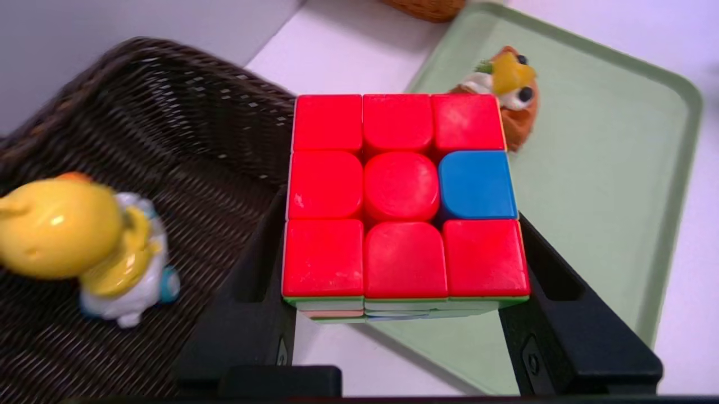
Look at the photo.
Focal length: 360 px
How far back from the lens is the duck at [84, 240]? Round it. about 7 in
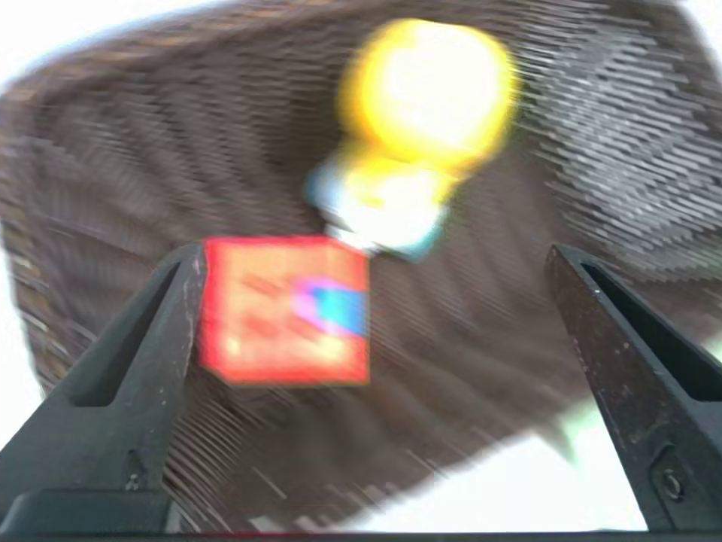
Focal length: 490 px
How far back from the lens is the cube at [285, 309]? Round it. about 8 in
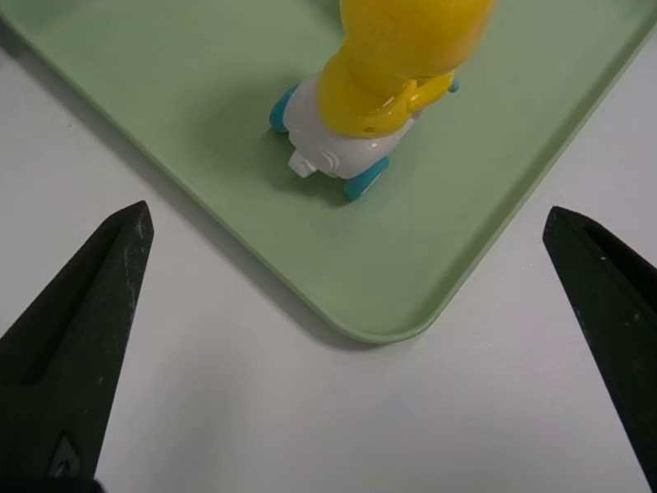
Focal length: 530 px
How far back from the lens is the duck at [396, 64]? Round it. about 7 in
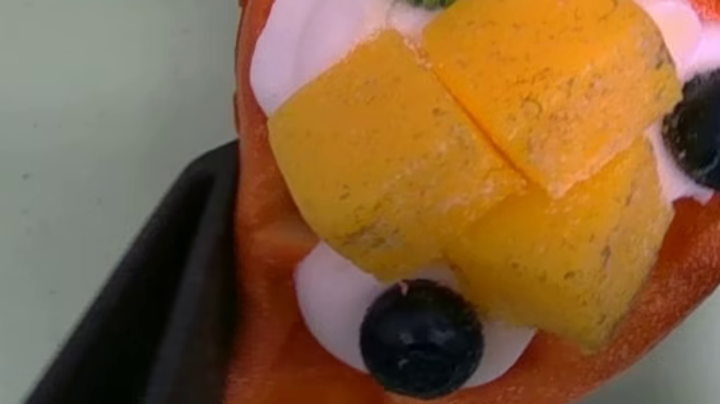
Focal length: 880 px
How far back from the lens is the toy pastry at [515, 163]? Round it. about 3 in
